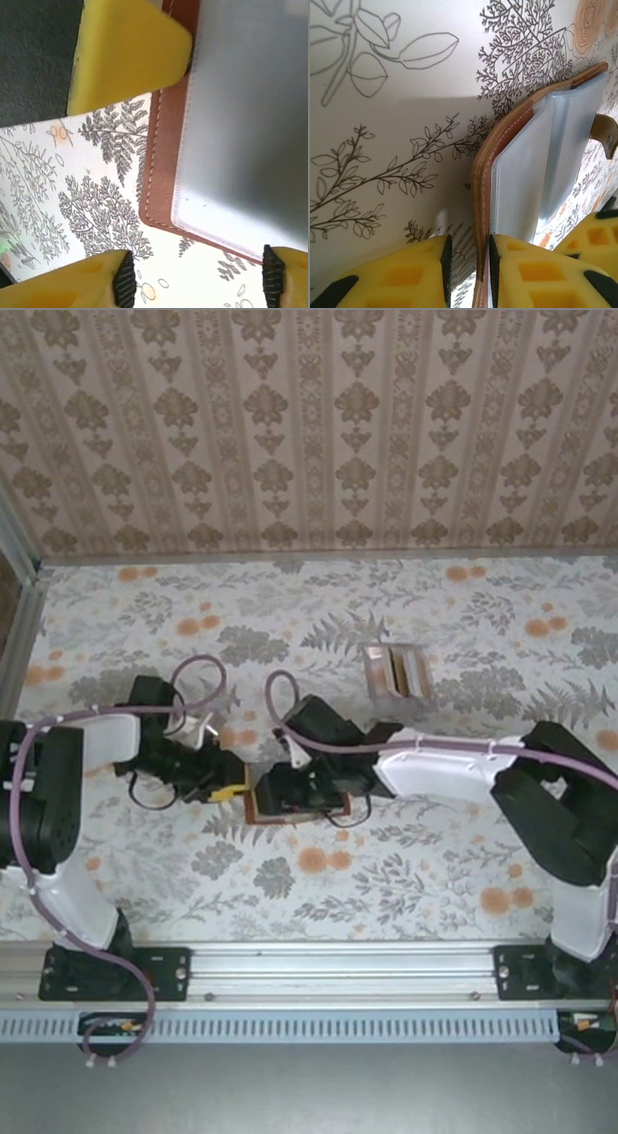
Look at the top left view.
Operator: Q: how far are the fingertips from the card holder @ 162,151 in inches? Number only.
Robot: 2.1
